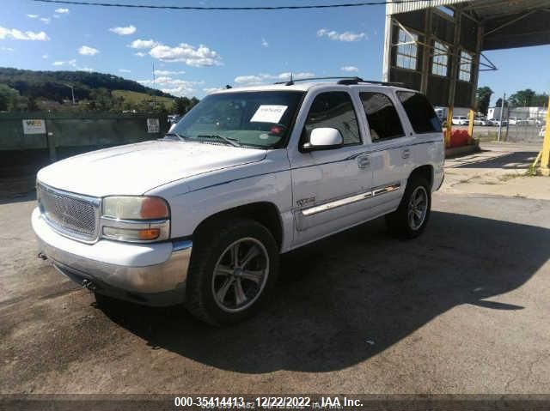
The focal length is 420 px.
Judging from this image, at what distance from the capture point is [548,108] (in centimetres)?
1153

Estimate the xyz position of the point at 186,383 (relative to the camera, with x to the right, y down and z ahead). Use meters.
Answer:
(-0.55, 1.10, 2.61)

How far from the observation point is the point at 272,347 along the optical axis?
9.82 ft

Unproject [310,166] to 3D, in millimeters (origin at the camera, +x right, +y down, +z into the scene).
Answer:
(309, -342, 3656)

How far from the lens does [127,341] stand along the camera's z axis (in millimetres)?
3078

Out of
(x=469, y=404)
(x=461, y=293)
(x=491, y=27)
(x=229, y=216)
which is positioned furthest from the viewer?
(x=491, y=27)

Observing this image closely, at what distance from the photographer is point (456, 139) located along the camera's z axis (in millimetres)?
19375

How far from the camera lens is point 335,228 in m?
4.14

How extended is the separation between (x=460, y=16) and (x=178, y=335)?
18176mm

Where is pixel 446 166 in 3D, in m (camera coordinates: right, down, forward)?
(6.01, -1.39, 14.80)

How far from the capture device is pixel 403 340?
3.08 m

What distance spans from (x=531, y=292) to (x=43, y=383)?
13.3ft

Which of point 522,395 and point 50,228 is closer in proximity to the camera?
point 522,395

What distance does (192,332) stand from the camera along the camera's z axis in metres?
3.21

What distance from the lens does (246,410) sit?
2389 millimetres

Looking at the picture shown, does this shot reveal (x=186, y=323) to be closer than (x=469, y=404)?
No

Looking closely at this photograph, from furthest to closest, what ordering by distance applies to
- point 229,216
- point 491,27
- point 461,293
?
1. point 491,27
2. point 461,293
3. point 229,216

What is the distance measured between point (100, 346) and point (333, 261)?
2600 millimetres

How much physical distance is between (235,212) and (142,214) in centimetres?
79

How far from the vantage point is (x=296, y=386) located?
2.57m

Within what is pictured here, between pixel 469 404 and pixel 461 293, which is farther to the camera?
pixel 461 293

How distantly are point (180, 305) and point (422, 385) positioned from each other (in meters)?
2.07

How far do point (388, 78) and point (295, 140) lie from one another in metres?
11.0
